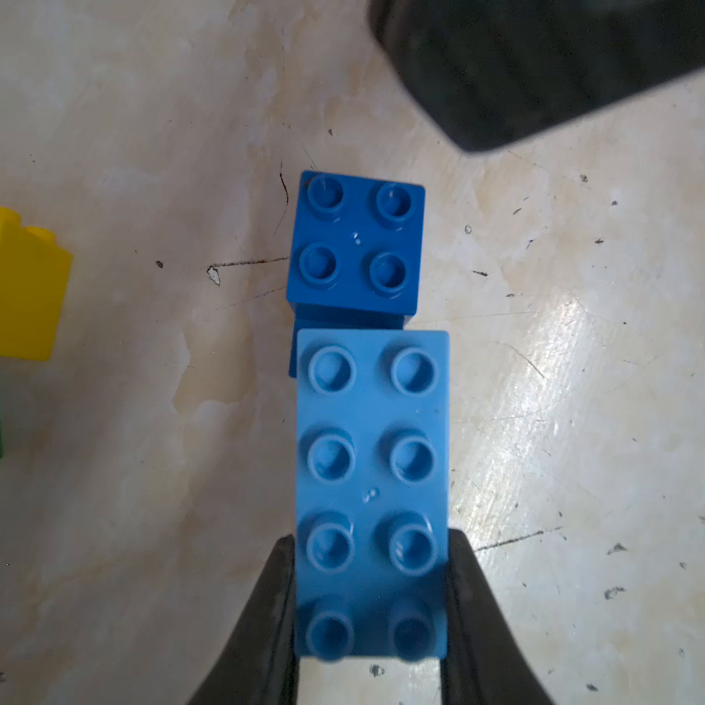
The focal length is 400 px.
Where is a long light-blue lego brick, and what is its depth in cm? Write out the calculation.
Pixel: (373, 385)
Opposite edges: (297, 494), (448, 494)
Apparent span = 448 - 297 = 151 px
Actual span ~ 3.0 cm
Depth = focal length * actual span / apparent span = 400 * 3.0 / 151 = 7.9 cm
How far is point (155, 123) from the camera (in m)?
0.16
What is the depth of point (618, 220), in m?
0.16
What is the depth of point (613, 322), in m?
0.16
